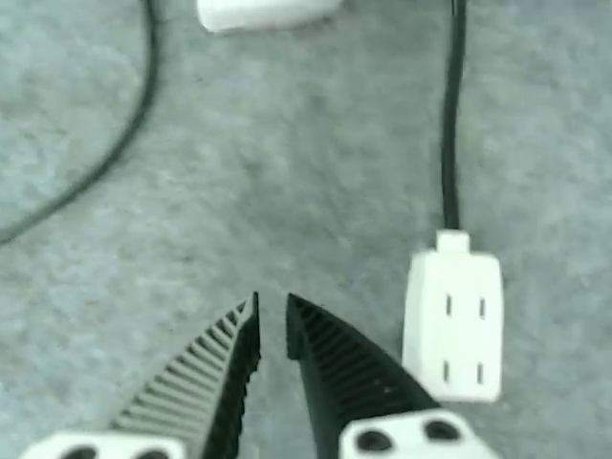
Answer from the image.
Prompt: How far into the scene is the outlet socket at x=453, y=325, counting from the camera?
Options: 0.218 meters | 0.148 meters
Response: 0.148 meters

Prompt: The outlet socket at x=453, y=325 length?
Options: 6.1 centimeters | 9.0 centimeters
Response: 6.1 centimeters

